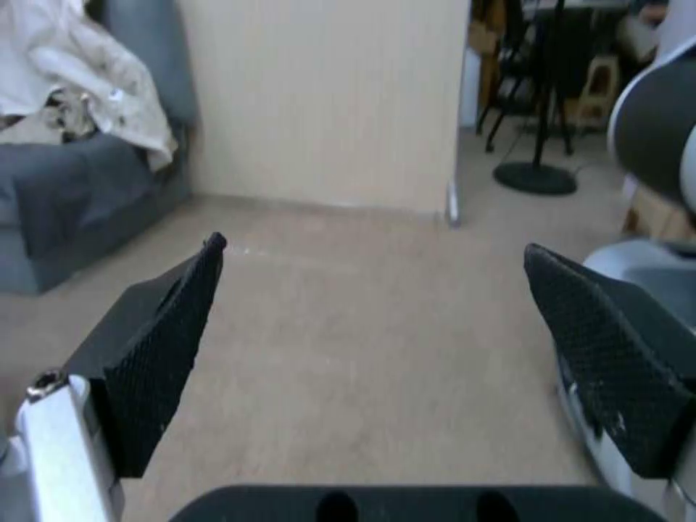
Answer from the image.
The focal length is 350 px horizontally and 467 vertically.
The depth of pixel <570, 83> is 1.97 m.
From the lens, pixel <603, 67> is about 2.81 m away.
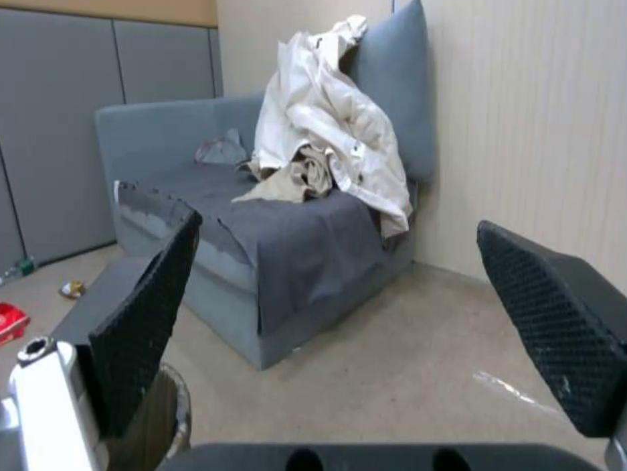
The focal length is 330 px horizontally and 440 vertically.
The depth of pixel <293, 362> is 0.85 m.
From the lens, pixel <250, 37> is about 1.77 m away.
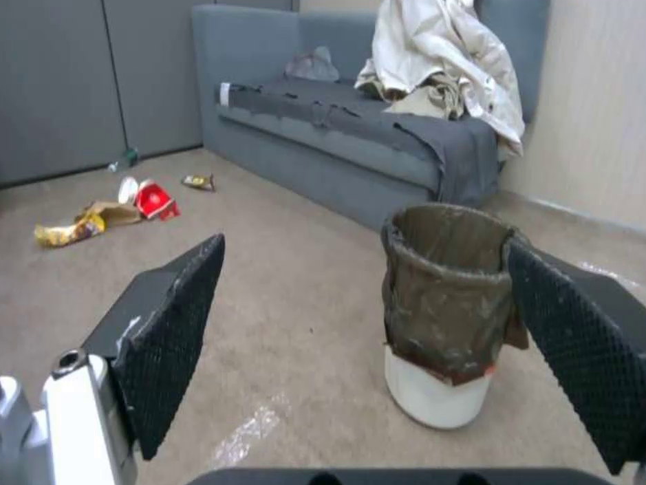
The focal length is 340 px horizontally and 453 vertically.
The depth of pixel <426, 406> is 0.56 m.
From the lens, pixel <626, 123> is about 1.22 m away.
